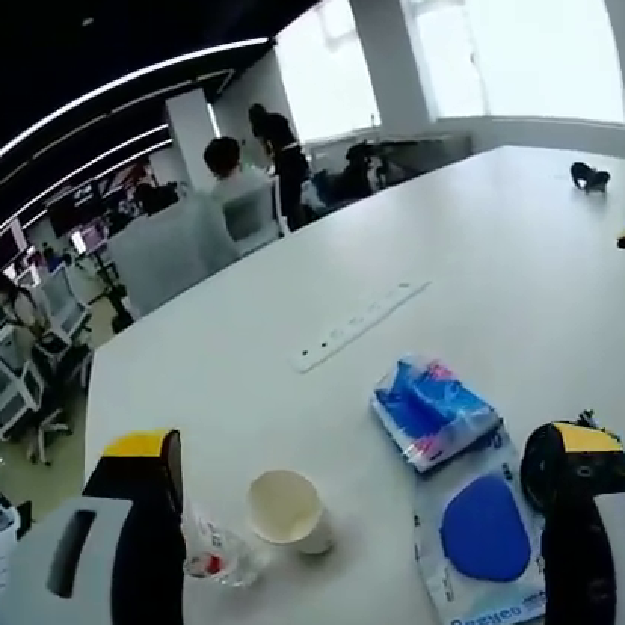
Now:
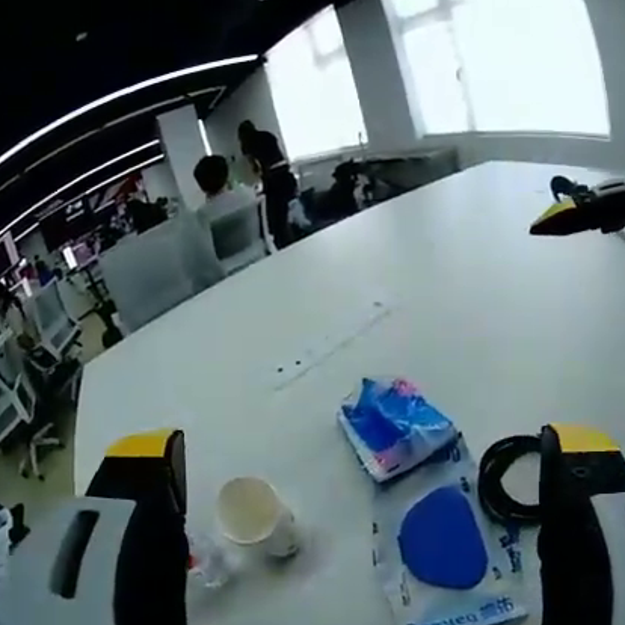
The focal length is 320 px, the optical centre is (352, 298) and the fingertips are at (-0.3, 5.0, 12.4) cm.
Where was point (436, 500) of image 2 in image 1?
[477, 490]
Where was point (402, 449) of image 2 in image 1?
[446, 436]
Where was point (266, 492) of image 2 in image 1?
[303, 486]
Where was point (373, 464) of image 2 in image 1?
[413, 452]
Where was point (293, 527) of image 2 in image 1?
[328, 520]
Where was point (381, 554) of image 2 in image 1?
[423, 548]
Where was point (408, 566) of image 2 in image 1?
[451, 560]
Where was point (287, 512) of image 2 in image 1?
[322, 506]
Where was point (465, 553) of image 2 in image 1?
[508, 544]
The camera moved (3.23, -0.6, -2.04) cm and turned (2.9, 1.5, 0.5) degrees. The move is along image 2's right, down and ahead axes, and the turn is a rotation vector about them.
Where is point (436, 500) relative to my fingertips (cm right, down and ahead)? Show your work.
Same point in image 1: (477, 490)
Lens distortion: too large to triangulate
Estimated depth ≈ 26.1 cm
Right of the camera ≈ 8.2 cm
Down from the camera ≈ 19.9 cm
From the fingertips = (right, down, depth) − fingertips = (8.2, 19.9, 26.1) − (-0.3, 5.0, 12.4) = (8.5, 14.9, 13.7) cm
Between the fingers? no
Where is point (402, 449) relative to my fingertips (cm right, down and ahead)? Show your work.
Same point in image 1: (446, 436)
Lens distortion: too large to triangulate
Estimated depth ≈ 28.7 cm
Right of the camera ≈ 4.9 cm
Down from the camera ≈ 14.8 cm
From the fingertips = (right, down, depth) − fingertips = (4.9, 14.8, 28.7) − (-0.3, 5.0, 12.4) = (5.2, 9.8, 16.3) cm
Between the fingers? no
